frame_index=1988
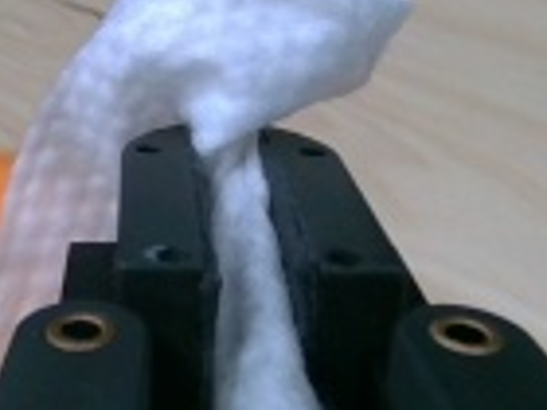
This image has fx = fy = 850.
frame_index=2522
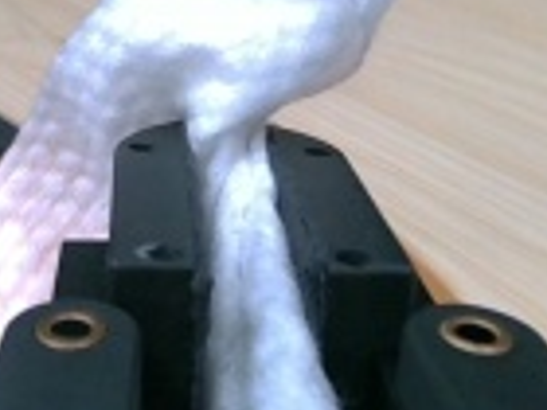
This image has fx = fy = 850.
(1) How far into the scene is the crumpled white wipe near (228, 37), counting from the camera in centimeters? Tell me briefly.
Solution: About 10.4 cm.
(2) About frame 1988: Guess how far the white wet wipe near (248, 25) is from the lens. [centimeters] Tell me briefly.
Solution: Roughly 11.5 cm.
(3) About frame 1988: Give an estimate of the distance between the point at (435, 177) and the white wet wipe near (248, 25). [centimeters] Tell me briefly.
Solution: roughly 15.2 cm
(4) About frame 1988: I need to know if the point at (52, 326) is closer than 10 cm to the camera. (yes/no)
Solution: Yes
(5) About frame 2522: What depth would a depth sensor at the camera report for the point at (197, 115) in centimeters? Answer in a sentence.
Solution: It's 10.1 cm away.
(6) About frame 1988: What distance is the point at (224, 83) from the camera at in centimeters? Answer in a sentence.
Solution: The camera is 11.1 cm from the point at (224, 83).
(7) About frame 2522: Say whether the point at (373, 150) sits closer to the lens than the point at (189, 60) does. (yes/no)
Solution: No
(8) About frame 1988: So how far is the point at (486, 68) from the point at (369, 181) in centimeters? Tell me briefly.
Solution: Estimated: 6.1 cm.
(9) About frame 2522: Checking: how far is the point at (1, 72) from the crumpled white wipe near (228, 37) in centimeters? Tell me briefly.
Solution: Somewhere around 35.9 cm.
